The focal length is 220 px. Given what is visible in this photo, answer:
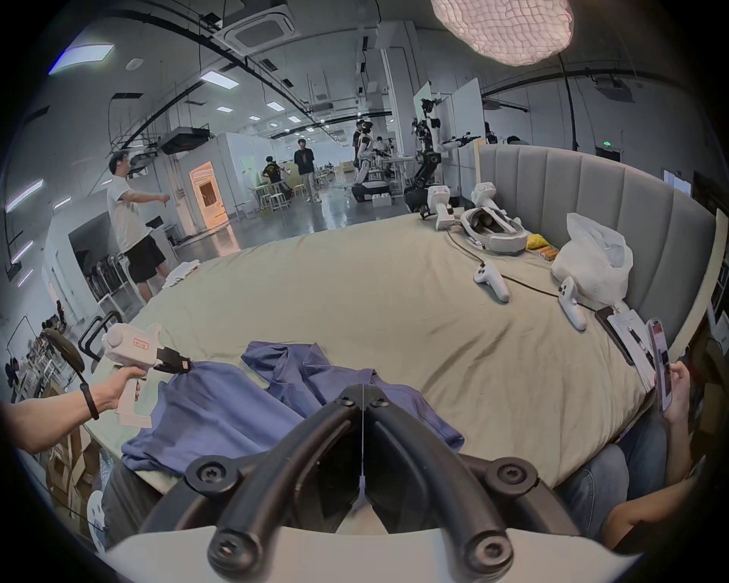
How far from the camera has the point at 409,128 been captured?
4.539 meters

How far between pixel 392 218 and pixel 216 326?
0.921 metres

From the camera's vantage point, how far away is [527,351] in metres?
0.311

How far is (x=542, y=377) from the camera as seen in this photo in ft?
0.852

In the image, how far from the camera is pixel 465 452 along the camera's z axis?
21.0 cm

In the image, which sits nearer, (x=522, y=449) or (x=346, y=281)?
(x=522, y=449)

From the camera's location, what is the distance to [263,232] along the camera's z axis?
144.85 inches

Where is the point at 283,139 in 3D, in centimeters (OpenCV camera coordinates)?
(-275.6, -516.4, 579.6)

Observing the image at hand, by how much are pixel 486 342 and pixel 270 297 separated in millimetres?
572

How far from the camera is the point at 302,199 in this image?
232.77 inches

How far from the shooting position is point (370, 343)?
0.404 meters

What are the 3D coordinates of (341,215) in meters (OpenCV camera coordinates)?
(-0.386, -1.270, 3.429)

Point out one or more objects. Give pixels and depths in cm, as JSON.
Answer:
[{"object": "blue short-sleeved shirt", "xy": [220, 409], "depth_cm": 29.6}]

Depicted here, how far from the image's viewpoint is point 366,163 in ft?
11.293

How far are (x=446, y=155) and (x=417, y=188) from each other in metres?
1.439

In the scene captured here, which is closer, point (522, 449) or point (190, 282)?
point (522, 449)

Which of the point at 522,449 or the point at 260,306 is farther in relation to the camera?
the point at 260,306

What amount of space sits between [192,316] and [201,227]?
7823 millimetres
